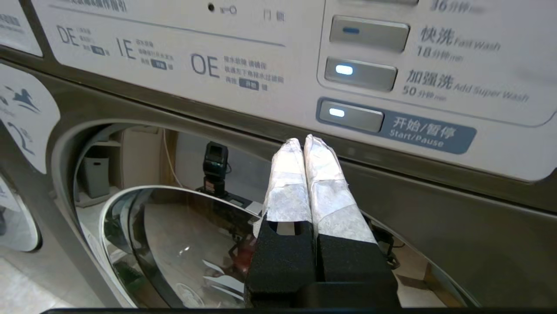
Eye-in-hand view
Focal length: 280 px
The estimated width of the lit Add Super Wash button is 0.011 m.
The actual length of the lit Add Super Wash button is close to 0.031 m.
